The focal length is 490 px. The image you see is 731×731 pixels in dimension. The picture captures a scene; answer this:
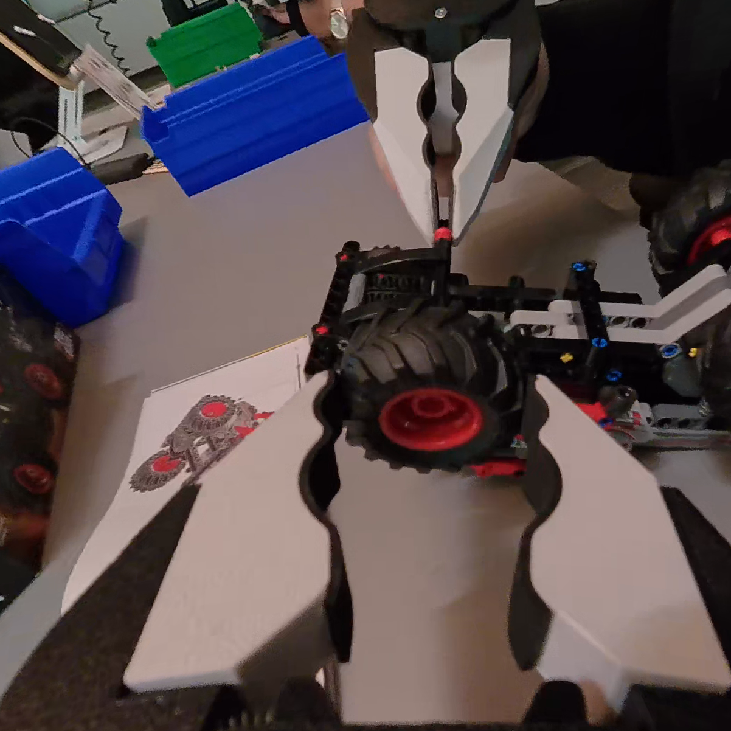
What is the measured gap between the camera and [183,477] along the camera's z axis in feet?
0.991

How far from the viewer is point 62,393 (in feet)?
1.371

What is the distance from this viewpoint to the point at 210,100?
2.781 feet

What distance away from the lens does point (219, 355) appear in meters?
0.399

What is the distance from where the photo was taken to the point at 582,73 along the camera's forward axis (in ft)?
0.985

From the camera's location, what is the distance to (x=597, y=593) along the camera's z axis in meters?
0.064

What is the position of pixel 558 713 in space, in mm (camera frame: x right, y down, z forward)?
(23, 41, 50)

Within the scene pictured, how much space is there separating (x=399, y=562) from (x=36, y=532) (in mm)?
228

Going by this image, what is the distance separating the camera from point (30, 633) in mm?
262

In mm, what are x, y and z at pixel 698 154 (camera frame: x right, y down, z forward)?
(174, -107, 249)

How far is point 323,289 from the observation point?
420 millimetres

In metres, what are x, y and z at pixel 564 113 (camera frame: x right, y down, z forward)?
(0.126, -0.153, 0.314)

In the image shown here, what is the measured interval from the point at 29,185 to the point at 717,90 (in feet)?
2.187

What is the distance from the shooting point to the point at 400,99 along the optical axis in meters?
0.238
